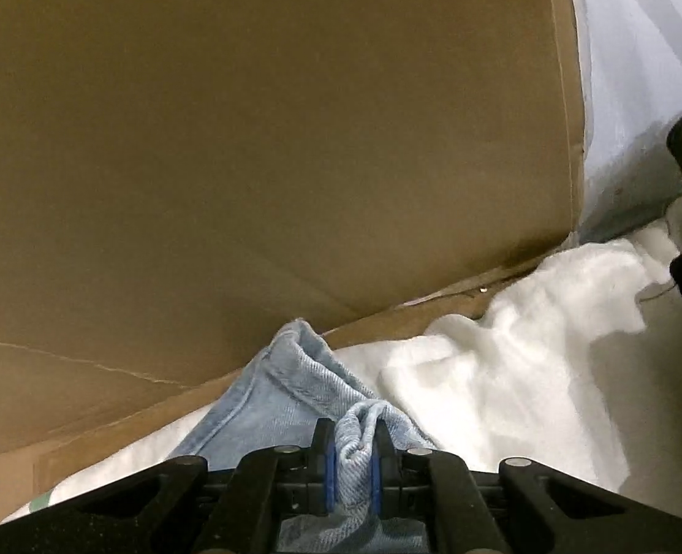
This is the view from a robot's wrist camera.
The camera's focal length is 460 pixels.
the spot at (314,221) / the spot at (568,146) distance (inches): 3
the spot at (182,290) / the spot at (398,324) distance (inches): 4
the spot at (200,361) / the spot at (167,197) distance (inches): 4
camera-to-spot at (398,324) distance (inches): 8
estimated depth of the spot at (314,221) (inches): 5
